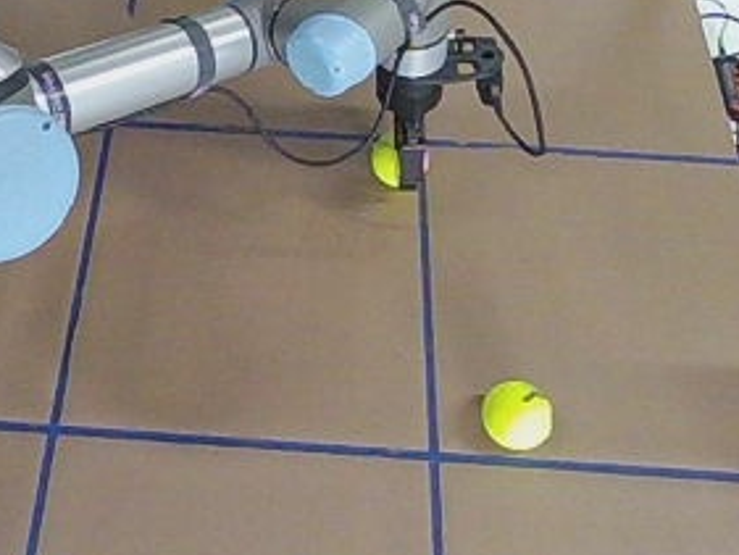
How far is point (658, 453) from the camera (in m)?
1.01
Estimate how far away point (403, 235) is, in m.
1.16
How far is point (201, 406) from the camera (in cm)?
104.0
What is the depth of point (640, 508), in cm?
97.9
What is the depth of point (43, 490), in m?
0.99
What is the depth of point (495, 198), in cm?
119.1
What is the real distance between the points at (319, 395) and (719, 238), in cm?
52.5
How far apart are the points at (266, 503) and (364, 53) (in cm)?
46.1
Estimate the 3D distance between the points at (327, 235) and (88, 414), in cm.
34.5
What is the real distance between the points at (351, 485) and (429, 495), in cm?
8.0
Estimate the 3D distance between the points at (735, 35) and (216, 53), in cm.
93.7
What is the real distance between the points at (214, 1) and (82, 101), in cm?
53.8
